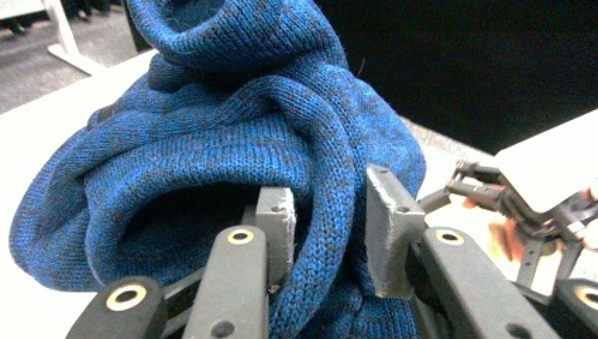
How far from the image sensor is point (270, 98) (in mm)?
94

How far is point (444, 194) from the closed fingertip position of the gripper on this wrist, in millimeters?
244

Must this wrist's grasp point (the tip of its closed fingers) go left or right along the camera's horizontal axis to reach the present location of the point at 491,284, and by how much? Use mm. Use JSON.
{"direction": "right", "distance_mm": 27}

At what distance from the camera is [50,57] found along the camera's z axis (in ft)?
4.95

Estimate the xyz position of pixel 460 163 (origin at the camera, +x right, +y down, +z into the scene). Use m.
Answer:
(0.168, -0.007, 0.317)

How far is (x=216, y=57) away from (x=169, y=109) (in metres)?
0.03

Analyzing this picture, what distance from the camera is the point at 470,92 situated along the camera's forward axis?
1022mm

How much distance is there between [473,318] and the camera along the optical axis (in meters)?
0.05

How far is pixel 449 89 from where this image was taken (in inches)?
41.30

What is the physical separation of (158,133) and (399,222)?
76mm

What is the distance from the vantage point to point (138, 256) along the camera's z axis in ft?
0.33

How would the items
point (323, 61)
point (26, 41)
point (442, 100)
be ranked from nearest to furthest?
point (323, 61) < point (442, 100) < point (26, 41)

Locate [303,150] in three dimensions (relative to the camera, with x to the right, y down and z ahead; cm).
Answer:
(0.1, -0.6, 9.4)

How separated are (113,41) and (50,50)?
30.2 centimetres

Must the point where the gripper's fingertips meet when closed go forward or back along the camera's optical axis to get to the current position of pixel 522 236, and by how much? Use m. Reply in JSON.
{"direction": "forward", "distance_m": 0.142}

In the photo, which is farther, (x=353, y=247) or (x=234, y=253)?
(x=353, y=247)

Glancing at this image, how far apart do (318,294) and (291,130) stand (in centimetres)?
4.8

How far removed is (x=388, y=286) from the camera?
81mm

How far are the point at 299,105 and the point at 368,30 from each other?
1.09 metres

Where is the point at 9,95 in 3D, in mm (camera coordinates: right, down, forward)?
(-1230, -315, 1290)

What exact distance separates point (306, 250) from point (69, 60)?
186.9 cm

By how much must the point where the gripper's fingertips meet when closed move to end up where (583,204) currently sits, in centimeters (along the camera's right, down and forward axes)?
(19.7, 1.8, 10.8)

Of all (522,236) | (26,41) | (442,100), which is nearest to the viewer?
(522,236)

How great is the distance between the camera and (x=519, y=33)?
0.87 metres

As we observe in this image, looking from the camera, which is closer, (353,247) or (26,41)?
(353,247)

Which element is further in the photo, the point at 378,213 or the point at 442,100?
the point at 442,100

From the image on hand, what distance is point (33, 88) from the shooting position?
4.402 ft
